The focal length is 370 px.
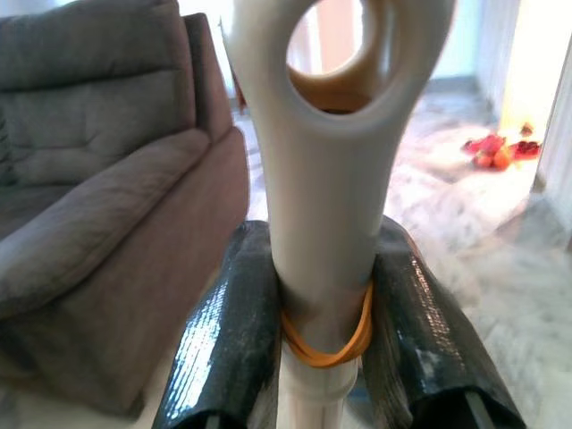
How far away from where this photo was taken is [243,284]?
0.064 m

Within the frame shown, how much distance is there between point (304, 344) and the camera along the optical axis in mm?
76

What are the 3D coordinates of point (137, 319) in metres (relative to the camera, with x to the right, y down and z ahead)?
(-0.352, 0.242, 0.840)

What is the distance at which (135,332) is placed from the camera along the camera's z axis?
0.840 m

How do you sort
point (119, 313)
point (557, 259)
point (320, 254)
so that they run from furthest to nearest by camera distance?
point (557, 259) > point (119, 313) > point (320, 254)

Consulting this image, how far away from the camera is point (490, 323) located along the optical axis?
1.008 meters

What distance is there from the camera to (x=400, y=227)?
8.6cm

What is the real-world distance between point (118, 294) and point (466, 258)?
107.4 centimetres

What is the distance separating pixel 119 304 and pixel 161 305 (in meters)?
0.120

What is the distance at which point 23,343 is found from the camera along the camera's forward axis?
81.1 centimetres

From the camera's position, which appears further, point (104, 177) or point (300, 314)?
point (104, 177)

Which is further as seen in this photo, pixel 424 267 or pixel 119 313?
pixel 119 313

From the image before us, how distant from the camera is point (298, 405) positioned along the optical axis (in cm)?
10.6

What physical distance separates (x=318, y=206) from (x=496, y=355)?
3.520 feet

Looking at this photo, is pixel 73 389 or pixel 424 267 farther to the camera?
pixel 73 389

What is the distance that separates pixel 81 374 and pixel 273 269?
37.68 inches

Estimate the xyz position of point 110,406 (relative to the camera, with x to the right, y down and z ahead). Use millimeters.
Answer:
(-438, 468, 888)

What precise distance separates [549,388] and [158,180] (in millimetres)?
1036

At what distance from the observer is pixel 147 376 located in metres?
0.903

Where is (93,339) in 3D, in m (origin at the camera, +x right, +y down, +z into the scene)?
(-0.424, 0.269, 0.784)

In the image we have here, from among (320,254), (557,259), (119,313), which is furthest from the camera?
(557,259)

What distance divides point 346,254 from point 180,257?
3.134 feet

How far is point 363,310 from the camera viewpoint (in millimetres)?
71
